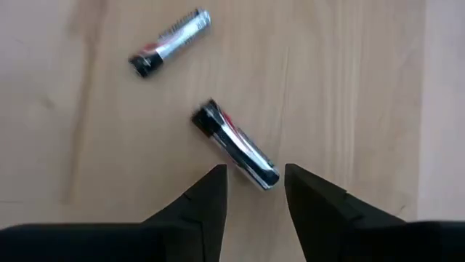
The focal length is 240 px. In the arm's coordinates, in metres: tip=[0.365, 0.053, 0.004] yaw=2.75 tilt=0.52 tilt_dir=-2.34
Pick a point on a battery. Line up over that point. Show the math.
Battery: at (178, 36)
Spot straight below the gripper: (256, 172)
Error right in the image ≈ -0.038 m
Error up in the image ≈ 0.066 m
Image right, in the arm's axes = (cos(yaw), sin(yaw)) = (cos(2.75), sin(2.75)) = (-0.924, 0.382)
Image up, in the arm's axes = (-sin(yaw), cos(yaw)) = (-0.382, -0.924)
Move = error right * image right + error up * image up = -0.038 * (-0.924, 0.382) + 0.066 * (-0.382, -0.924) = (0.010, -0.075) m
Target = tip + move = (0.365, 0.053) + (0.010, -0.075) = (0.375, -0.022) m
Distance to move = sqrt(0.010^2 + (-0.075)^2) = 0.076 m
Lined up before moving (within 0.02 m)? 0.076 >= 0.02, so no
